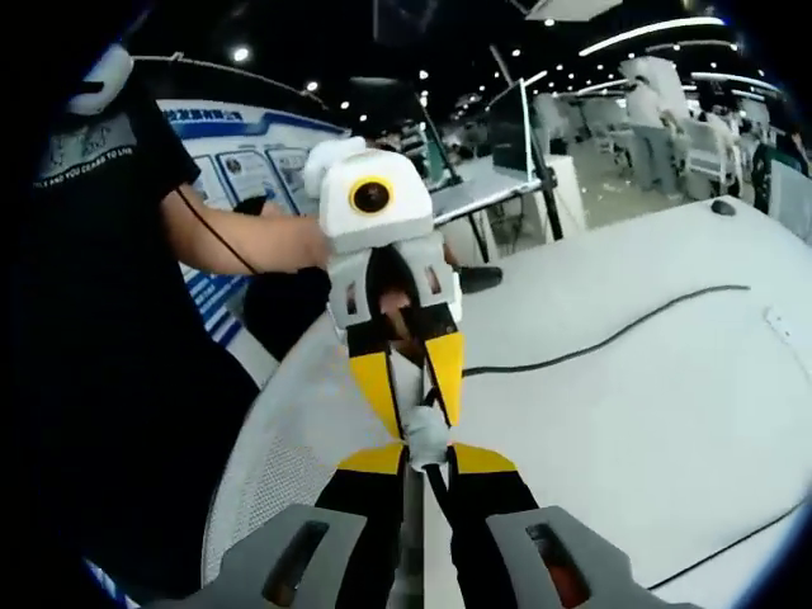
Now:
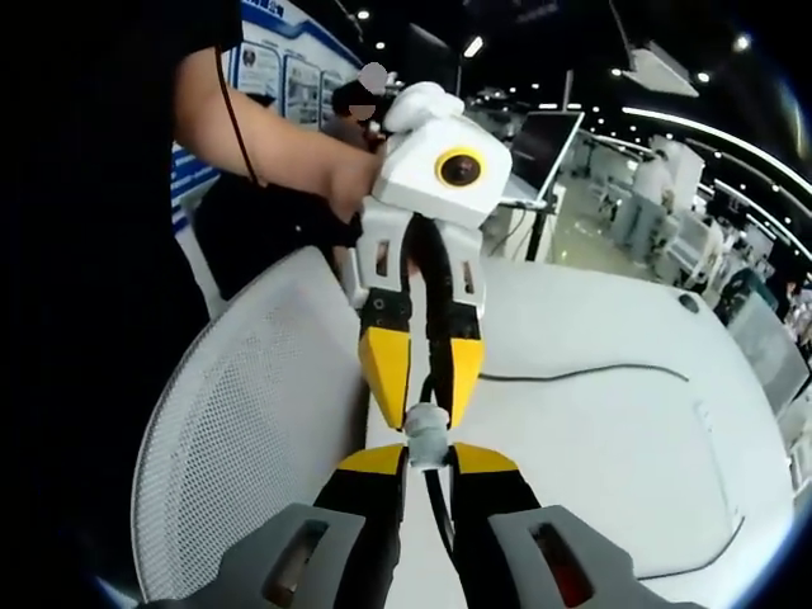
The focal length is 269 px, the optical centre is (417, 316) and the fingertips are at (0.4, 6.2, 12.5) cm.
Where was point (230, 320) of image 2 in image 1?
[275, 386]
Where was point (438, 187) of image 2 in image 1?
[365, 220]
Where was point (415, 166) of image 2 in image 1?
[339, 214]
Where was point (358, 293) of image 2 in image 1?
[340, 335]
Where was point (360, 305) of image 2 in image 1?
[346, 343]
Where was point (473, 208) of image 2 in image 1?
[413, 218]
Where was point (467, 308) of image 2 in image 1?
[437, 308]
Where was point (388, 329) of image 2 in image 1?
[366, 354]
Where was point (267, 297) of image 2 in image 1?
[302, 360]
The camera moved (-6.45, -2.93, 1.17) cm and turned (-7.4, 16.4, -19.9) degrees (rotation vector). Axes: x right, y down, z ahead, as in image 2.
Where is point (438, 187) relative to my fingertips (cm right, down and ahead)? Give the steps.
Same point in image 1: (365, 220)
Lens distortion: small
With the camera's turn undone = (365, 220) rotated by (7.4, -16.4, 19.9) degrees = (323, 140)
Disparity in x = 323 − 438 = -115 px
Pixels from centre = 323 − 417 = -94 px
Depth = (focal length × move right − pixels from centre × move ahead) / disparity = (269 × (-6.45) − (-94) × 1.17) / (-115) = (-1735.05 − (-109.98)) / (-115) = -1625.07 / (-115) = 14.1 cm
Right of the camera ≈ 1.2 cm
Down from the camera ≈ -7.3 cm
From the fingertips = (right, down, depth) − fingertips = (1.2, -7.3, 14.1) − (0.4, 6.2, 12.5) = (0.8, -13.5, 1.6) cm
Between the fingers? no
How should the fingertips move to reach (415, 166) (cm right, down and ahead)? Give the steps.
Same point in image 1: (339, 214)
Lens distortion: large, but it has little effect on this depth
With the camera's turn undone = (339, 214) rotated by (7.4, -16.4, 19.9) degrees = (294, 117)
Disparity in x = 294 − 415 = -121 px
Pixels from centre = 294 − 417 = -123 px
Depth = (focal length × move right − pixels from centre × move ahead) / disparity = (269 × (-6.45) − (-123) × 1.17) / (-121) = (-1735.05 − (-143.91)) / (-121) = -1591.14 / (-121) = 13.1 cm
Right of the camera ≈ -0.1 cm
Down from the camera ≈ -8.1 cm
From the fingertips = (right, down, depth) − fingertips = (-0.1, -8.1, 13.1) − (0.4, 6.2, 12.5) = (-0.5, -14.3, 0.6) cm
Between the fingers? no
